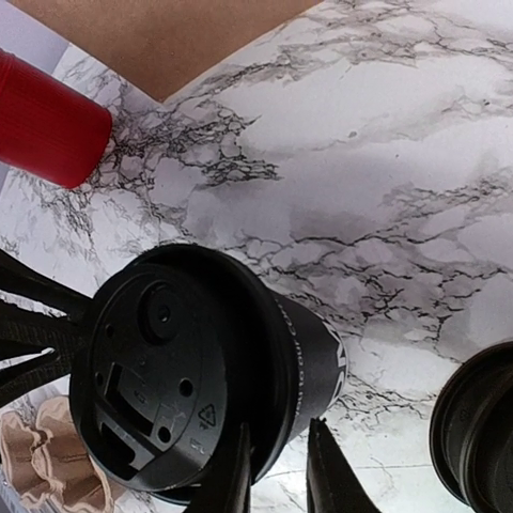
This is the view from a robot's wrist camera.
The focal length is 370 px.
If someone looked at this image through the back of the sheet, on which side of the red cup at column 28, row 122 would they see the black cup at column 201, row 352, left or right?
left
If a hand at the photo's centre reaches for the red cup at column 28, row 122, does it go right or left?
left
Towing the red cup at column 28, row 122 and the black cup at column 201, row 352 away from the lens together, is the black cup at column 201, row 352 the trailing one?
yes
